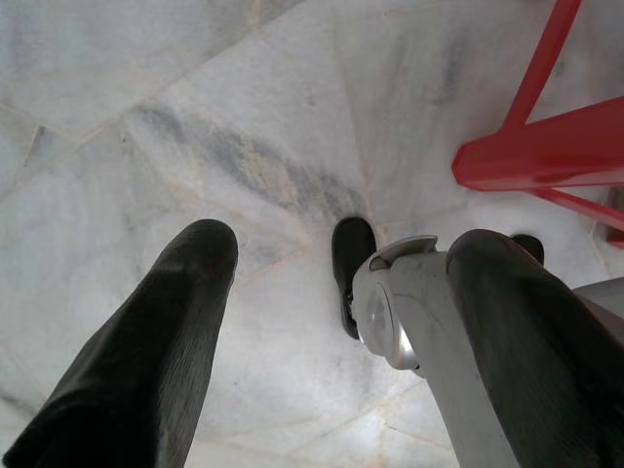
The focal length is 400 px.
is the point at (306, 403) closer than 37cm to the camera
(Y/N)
N
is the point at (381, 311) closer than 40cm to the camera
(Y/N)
Y
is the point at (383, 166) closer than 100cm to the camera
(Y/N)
Y
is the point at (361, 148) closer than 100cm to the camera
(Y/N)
Y
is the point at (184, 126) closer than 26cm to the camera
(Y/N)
N
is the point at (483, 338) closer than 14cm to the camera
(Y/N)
Y
